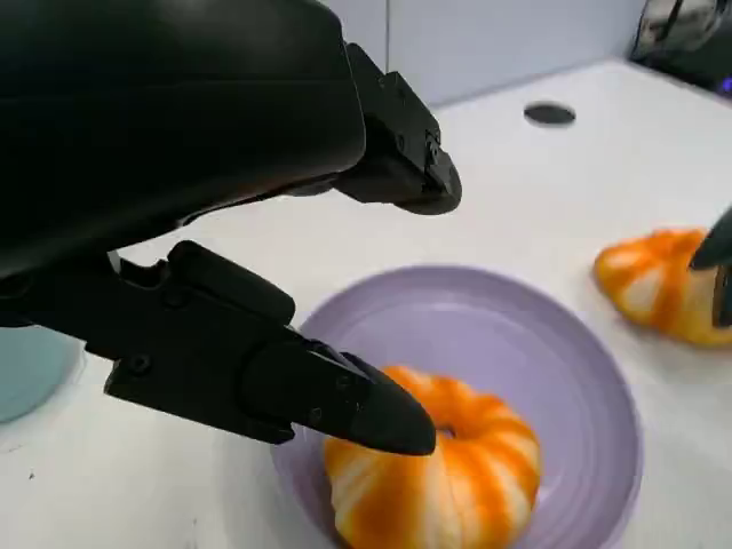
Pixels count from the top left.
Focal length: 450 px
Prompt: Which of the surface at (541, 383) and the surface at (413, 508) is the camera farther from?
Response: the surface at (541, 383)

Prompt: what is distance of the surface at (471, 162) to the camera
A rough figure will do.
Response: approximately 45 centimeters

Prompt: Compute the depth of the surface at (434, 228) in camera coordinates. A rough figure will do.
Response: approximately 38 centimeters

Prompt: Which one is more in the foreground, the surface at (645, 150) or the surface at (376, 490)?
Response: the surface at (376, 490)

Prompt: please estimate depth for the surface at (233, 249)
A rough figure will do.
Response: approximately 37 centimeters

